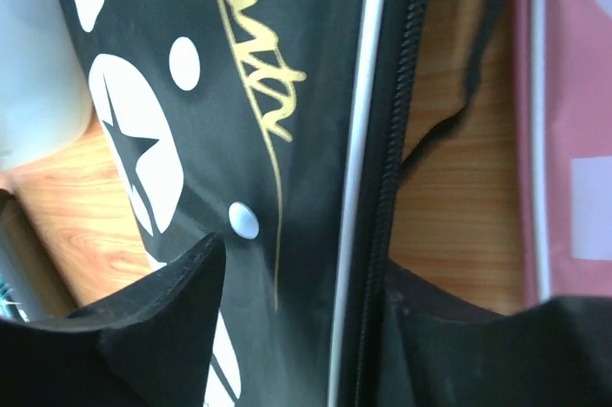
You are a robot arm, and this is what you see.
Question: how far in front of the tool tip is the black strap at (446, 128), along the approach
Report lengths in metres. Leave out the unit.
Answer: 0.015

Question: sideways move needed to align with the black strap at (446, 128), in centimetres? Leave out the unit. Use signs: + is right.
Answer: +6.0

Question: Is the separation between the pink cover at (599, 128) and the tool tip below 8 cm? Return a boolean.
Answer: False

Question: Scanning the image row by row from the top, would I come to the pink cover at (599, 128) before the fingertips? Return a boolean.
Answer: True

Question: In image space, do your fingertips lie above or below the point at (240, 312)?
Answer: Above

